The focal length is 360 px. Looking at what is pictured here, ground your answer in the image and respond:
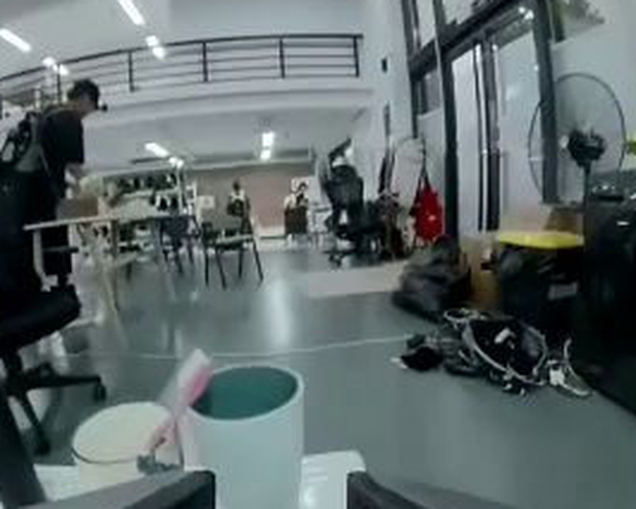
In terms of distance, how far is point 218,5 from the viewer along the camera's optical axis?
18.421 feet

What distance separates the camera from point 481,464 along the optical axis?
93.0 centimetres

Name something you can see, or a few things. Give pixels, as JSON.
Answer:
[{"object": "toothbrush", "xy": [190, 390]}, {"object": "pale cup", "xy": [125, 433]}, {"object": "teal cup", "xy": [249, 433]}]

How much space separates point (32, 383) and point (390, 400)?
1427 millimetres

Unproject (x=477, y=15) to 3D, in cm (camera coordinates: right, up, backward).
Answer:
(162.7, 244.0, -328.8)

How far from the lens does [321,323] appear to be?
2233 mm

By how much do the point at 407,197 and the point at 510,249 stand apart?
271.7 centimetres

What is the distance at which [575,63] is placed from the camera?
2395 millimetres

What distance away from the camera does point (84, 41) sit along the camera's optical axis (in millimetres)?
5580

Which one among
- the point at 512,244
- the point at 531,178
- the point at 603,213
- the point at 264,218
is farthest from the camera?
the point at 264,218

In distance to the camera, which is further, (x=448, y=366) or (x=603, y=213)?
(x=448, y=366)

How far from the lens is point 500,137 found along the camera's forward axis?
342.6 centimetres

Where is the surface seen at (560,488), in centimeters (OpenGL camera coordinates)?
(69.0, -62.0, -78.7)

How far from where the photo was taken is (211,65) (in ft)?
18.74

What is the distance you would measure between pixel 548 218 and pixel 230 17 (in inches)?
233.37

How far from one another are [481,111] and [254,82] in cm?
367.0

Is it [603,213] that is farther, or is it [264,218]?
[264,218]

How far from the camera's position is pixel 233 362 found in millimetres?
1697
